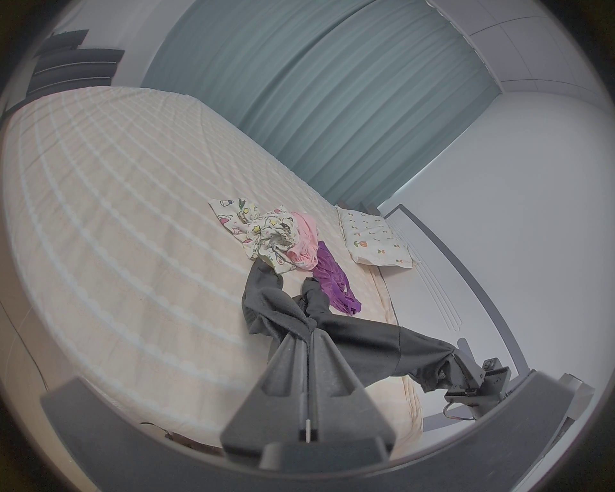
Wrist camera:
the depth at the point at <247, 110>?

Looks like 124.7 cm.

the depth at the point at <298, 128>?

Looks like 136.3 cm.

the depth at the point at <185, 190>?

Looks like 39.0 cm.

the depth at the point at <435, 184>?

Looks like 113.7 cm.

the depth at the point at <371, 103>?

Looks like 116.2 cm.

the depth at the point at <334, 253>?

Looks like 79.2 cm.

